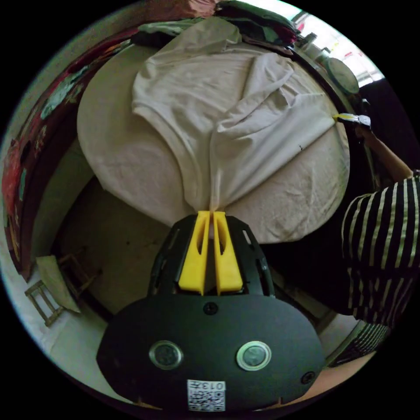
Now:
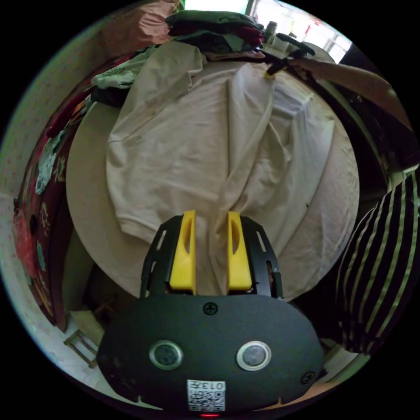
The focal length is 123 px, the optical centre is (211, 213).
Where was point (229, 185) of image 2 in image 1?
[238, 106]
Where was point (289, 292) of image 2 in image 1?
[276, 230]
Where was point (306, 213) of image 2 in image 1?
[299, 155]
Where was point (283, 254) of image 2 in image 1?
[274, 181]
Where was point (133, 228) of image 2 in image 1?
[145, 112]
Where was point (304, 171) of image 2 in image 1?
[301, 128]
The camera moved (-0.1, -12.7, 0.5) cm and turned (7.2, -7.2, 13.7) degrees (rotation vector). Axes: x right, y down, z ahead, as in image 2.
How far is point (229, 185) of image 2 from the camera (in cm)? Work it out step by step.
Match in image 1: (238, 106)
Lens distortion: too large to triangulate
Estimated depth ≈ 17.1 cm
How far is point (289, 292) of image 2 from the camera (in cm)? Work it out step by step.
Match in image 1: (276, 230)
Lens distortion: too large to triangulate
Estimated depth ≈ 17.0 cm
